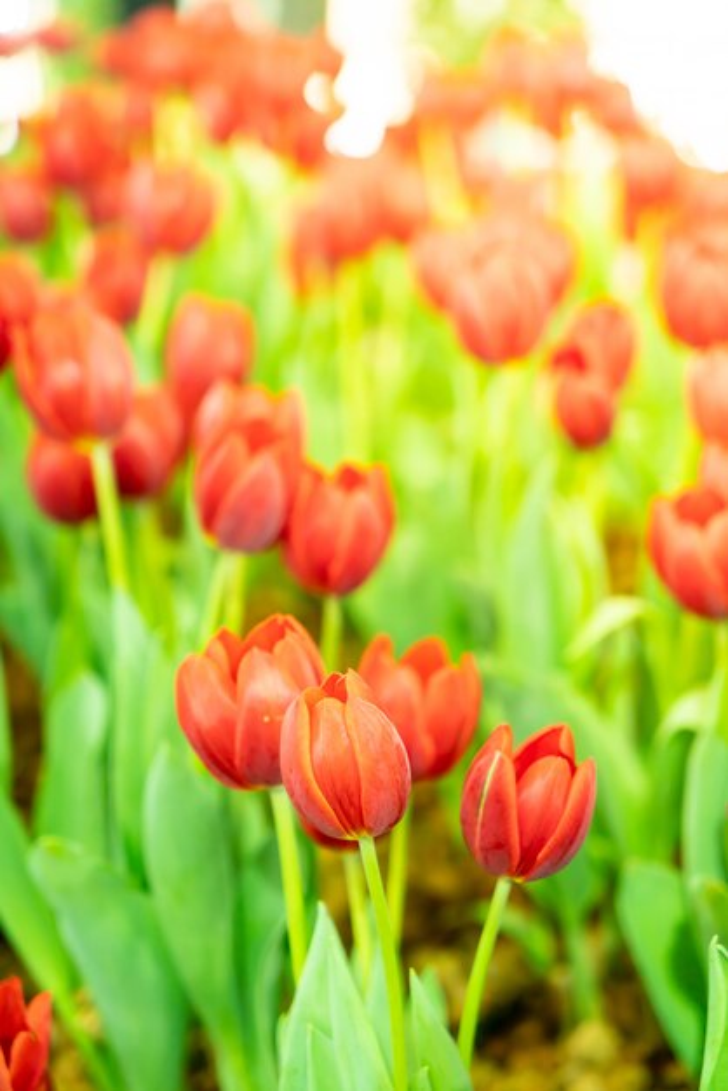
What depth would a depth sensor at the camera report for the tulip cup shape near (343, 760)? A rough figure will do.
About 80 centimetres.
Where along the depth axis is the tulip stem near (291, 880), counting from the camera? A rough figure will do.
Around 90 centimetres.
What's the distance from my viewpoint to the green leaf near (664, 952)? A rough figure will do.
Maybe 102 centimetres.
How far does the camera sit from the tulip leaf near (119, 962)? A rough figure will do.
About 100 centimetres.
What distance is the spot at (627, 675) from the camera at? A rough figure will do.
The spot at (627, 675) sits about 126 centimetres away.
